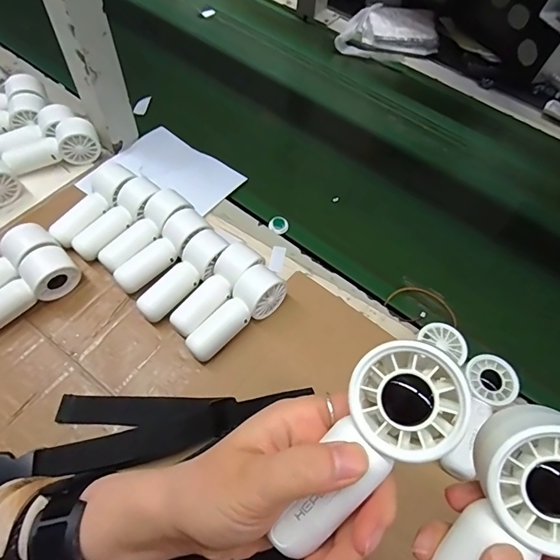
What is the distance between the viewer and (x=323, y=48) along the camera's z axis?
73.5 cm

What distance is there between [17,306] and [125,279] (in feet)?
0.335

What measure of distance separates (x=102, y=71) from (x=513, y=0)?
61.0 cm

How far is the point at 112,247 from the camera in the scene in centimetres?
44.2

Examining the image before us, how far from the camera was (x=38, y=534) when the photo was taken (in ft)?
0.744

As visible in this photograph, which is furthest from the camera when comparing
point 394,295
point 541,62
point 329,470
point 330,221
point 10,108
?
point 330,221

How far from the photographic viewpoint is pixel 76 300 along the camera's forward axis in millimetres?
439

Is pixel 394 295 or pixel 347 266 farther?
pixel 347 266

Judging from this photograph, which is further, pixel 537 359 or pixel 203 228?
pixel 537 359

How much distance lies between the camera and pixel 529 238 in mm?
687

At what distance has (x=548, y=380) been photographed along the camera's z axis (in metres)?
0.674

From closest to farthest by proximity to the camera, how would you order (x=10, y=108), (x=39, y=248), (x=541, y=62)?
1. (x=39, y=248)
2. (x=10, y=108)
3. (x=541, y=62)

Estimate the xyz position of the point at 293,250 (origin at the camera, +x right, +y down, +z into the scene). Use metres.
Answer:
(0.015, -0.034, 0.490)

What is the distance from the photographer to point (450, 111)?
690mm

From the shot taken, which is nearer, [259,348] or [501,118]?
[259,348]

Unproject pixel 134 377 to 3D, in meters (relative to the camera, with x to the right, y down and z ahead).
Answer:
(-0.138, 0.092, 0.401)

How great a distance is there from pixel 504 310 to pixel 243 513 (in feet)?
2.236

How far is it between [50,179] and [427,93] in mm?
579

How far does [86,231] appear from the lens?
1.466 ft

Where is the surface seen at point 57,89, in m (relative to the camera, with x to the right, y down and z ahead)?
(-0.328, -0.281, 0.623)

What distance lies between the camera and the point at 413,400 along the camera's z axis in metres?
0.174

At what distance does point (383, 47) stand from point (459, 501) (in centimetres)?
71.1

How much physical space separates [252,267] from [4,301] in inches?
9.34
